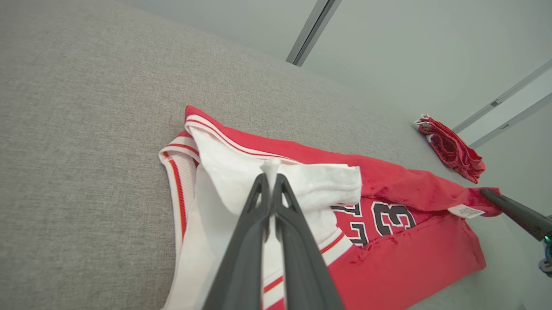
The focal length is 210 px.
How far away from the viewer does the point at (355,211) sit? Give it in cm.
22.7 centimeters.

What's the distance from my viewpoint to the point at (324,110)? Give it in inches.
13.2 inches.

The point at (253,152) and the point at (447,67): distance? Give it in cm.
93.8 centimeters.

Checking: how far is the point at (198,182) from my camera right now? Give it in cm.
15.8 centimeters.

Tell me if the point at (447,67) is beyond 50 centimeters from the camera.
Yes.

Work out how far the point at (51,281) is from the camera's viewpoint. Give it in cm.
10.8 centimeters.

